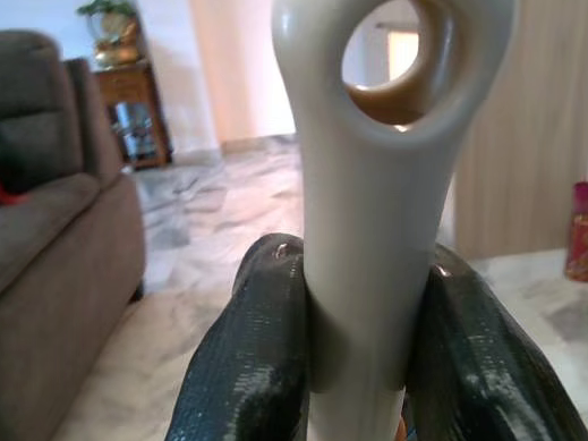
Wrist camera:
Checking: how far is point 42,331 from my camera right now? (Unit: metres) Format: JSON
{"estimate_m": 0.986}
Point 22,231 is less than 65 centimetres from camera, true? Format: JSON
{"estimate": false}
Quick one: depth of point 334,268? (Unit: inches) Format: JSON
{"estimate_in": 2.7}
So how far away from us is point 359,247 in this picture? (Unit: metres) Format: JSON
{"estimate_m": 0.065}
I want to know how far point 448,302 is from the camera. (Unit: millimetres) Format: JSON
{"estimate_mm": 74}
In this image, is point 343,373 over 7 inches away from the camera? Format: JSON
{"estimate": false}
